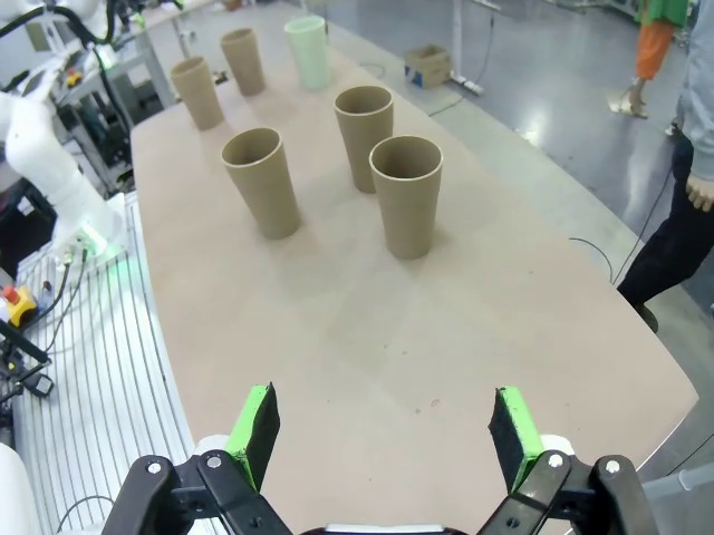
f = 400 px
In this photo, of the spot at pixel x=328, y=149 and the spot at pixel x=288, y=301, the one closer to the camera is the spot at pixel x=288, y=301.
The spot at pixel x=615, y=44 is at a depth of 108.0 in.
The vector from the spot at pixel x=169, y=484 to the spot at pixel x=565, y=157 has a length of 89.4 in.
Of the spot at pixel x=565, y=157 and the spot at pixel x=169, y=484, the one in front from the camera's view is the spot at pixel x=169, y=484.
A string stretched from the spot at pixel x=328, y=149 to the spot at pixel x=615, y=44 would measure 148.3 in.
